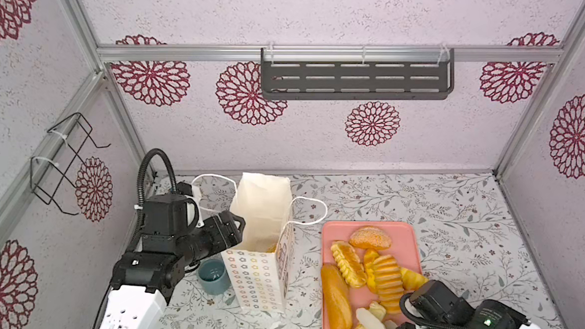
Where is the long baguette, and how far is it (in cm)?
(338, 296), 89.8 cm
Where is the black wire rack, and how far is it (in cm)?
(51, 178), 76.9 cm
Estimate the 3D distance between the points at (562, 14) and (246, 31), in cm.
77.1
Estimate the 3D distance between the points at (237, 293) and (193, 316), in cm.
15.0
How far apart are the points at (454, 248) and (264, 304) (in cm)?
55.9
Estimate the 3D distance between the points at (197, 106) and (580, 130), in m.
1.025
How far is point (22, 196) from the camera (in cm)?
68.2
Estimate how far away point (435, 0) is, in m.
0.870
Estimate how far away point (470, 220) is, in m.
1.116
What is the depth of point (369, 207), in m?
1.154
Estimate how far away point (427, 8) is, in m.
0.888
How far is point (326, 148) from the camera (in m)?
1.223
